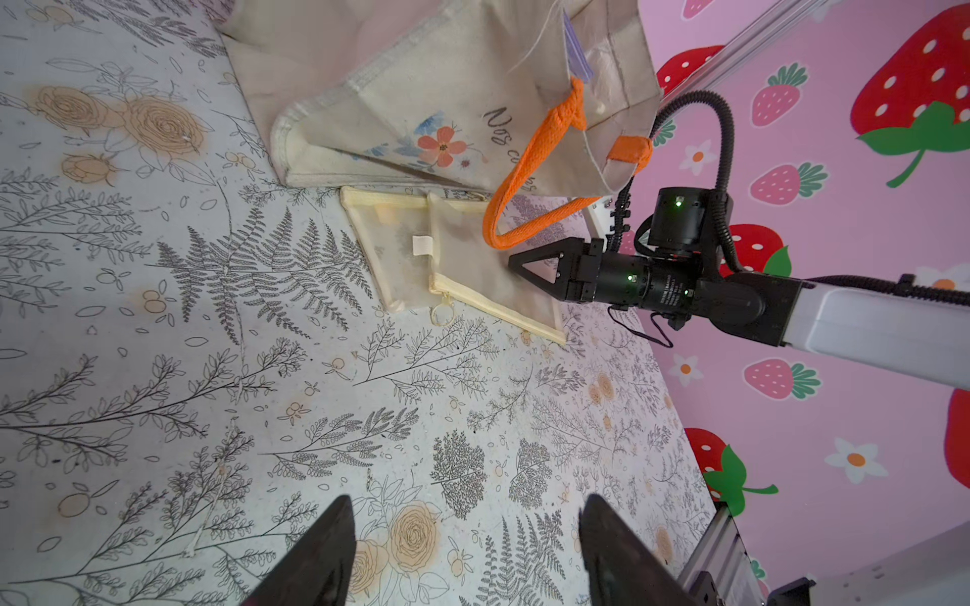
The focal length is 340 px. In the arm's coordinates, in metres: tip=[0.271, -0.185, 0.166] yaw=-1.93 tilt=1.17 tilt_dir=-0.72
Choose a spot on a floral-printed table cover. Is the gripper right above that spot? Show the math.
Floral-printed table cover: at (217, 386)
Spot straight below the gripper: (300, 527)
Offset right in the picture ≈ -0.063 m
Offset up in the picture ≈ 0.066 m
Picture right, in the arm's axes = (cos(yaw), sin(yaw)) = (cos(-1.93), sin(-1.93)) = (-0.352, -0.936)
Picture up, in the arm's axes = (-sin(yaw), cos(yaw)) = (0.936, -0.352)
Move = offset right × picture right + offset up × picture up = -0.063 × (-0.352, -0.936) + 0.066 × (0.936, -0.352) = (0.084, 0.036) m
Goal = tip + move = (0.271, -0.185) + (0.084, 0.036) = (0.355, -0.149) m
Length of the move = √(0.084² + 0.036²) = 0.091 m
Lined up (within 0.02 m)? 0.091 ≥ 0.02, so no
